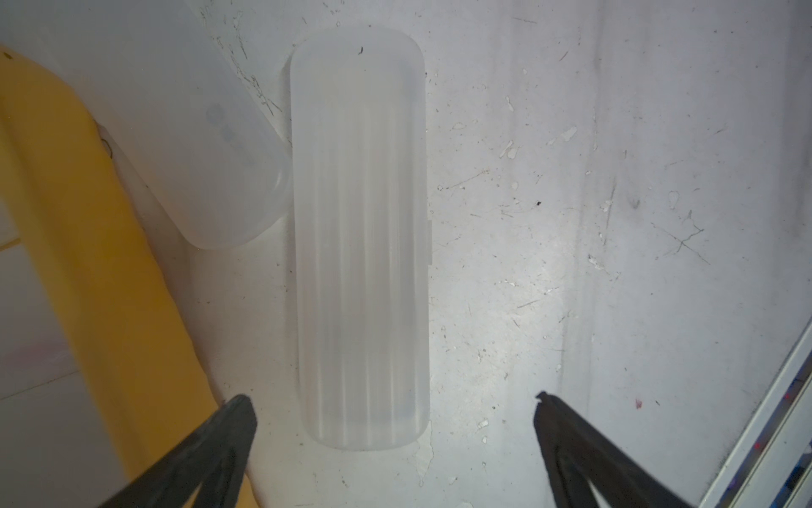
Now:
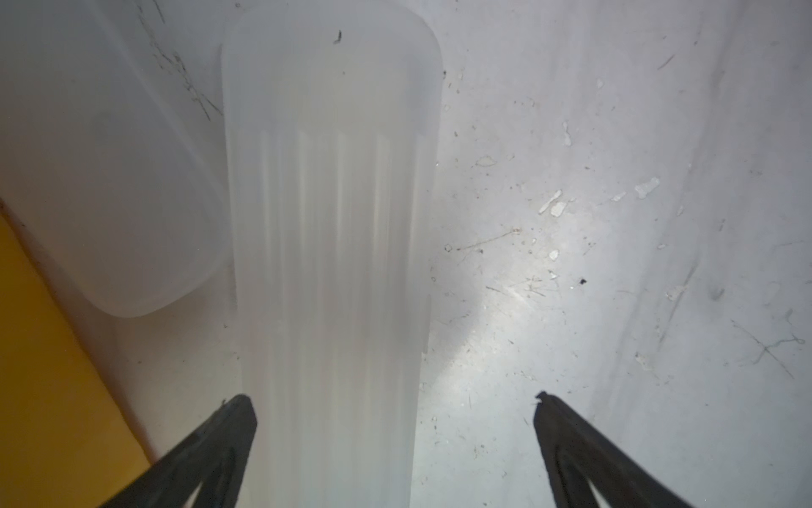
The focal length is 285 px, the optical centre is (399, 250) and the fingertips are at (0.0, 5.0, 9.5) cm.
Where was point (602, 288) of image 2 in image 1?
[553, 207]
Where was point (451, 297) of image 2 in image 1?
[446, 224]
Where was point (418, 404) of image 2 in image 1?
[429, 317]
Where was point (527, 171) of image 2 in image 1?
[487, 129]
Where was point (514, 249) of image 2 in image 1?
[486, 184]
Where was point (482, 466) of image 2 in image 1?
[487, 369]
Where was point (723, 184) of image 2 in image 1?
[619, 127]
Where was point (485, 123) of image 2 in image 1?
[455, 101]
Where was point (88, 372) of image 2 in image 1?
[172, 308]
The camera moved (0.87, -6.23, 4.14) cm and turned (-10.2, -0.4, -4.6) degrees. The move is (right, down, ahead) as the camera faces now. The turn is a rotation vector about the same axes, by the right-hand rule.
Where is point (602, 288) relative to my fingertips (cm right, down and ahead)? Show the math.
Match in image 1: (553, 207)
Lens distortion: small
Corrected for the turn = (553, 207) rotated by (10.2, 0.4, 4.6) degrees = (567, 166)
Parallax in y = 166 - 288 = -122 px
Pixels from centre = 166 - 250 = -84 px
Depth = (focal length × move down - pixels from centre × move ahead) / parallax = (285 × (-6.23) - (-84) × 4.14) / (-122) = (-1775.55 - (-347.76)) / (-122) = -1427.79 / (-122) = 11.7 cm
Right of the camera = (x - centre x) × depth / focal length = (602 - 399) × 11.7 / 285 = 8.3 cm
Down from the camera = (y - centre y) × depth / focal length = (288 - 250) × 11.7 / 285 = 1.6 cm
Offset = (right, down, depth) - fingertips = (8.3, 1.6, 11.7) - (0.0, 5.0, 9.5) = (8.3, -3.4, 2.2) cm
Between the fingers? no
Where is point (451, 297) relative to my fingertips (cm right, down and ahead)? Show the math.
Match in image 1: (446, 224)
Lens distortion: small
Corrected for the turn = (446, 224) rotated by (10.2, 0.4, 4.6) degrees = (454, 176)
Parallax in y = 176 - 297 = -121 px
Pixels from centre = 176 - 250 = -74 px
Depth = (focal length × move down - pixels from centre × move ahead) / parallax = (285 × (-6.23) - (-74) × 4.14) / (-121) = (-1775.55 - (-306.36)) / (-121) = -1469.19 / (-121) = 12.1 cm
Right of the camera = (x - centre x) × depth / focal length = (451 - 399) × 12.1 / 285 = 2.2 cm
Down from the camera = (y - centre y) × depth / focal length = (297 - 250) × 12.1 / 285 = 2.0 cm
Offset = (right, down, depth) - fingertips = (2.2, 2.0, 12.1) - (0.0, 5.0, 9.5) = (2.2, -3.0, 2.6) cm
Between the fingers? no
